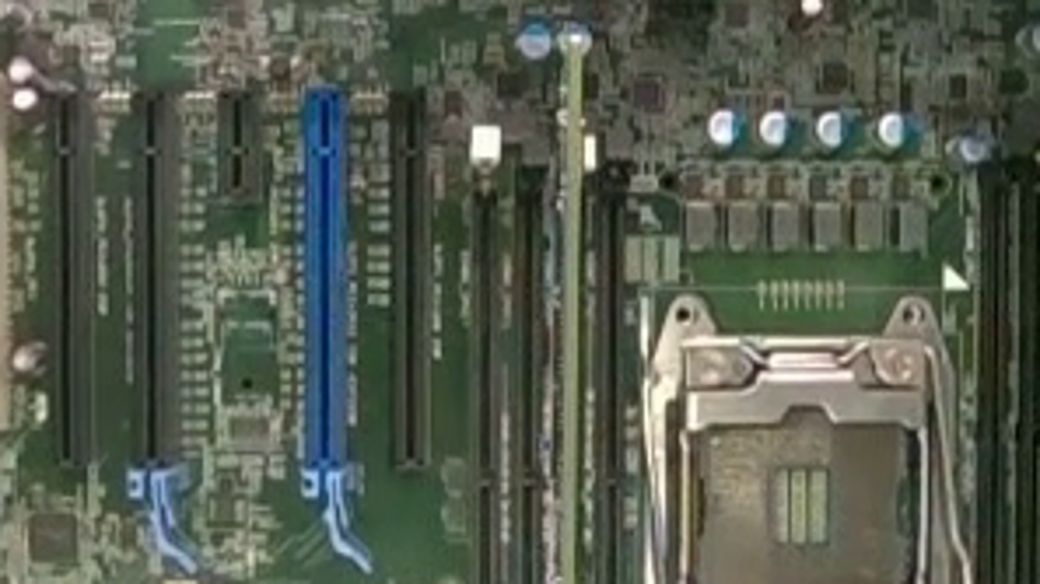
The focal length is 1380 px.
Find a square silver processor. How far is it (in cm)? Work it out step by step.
Position in the image: (807, 554)
Edges: (653, 505), (957, 505)
Apparent span = 957 - 653 = 304 px
True span ~ 7.6 cm
Distance from the camera = focal length * true span / apparent span = 1380 * 7.6 / 304 = 34.5 cm
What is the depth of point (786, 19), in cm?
34.0
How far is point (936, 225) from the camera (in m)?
0.342
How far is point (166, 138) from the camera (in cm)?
33.3
